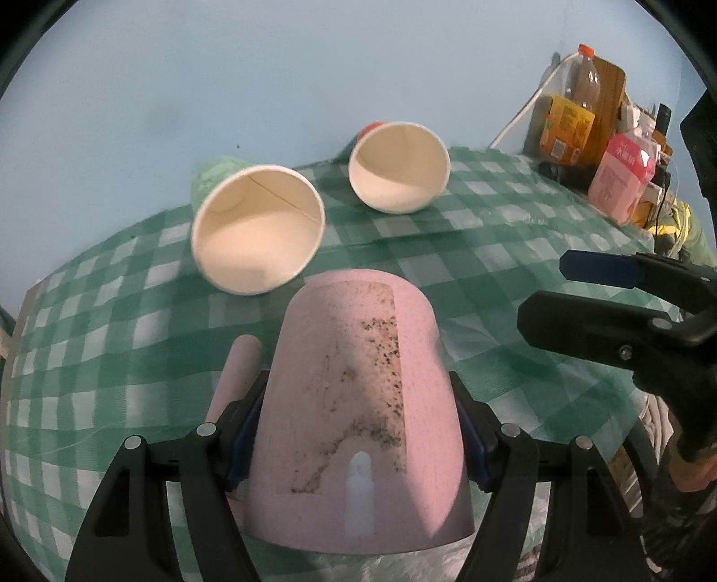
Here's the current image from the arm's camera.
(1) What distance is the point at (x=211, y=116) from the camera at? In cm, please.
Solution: 20.1 cm.
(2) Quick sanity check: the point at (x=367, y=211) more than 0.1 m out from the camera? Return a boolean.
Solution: True
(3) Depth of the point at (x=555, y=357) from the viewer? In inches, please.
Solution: 5.9 in.
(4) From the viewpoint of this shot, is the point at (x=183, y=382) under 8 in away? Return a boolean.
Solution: True
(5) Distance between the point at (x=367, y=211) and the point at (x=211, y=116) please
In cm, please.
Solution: 19.1 cm.
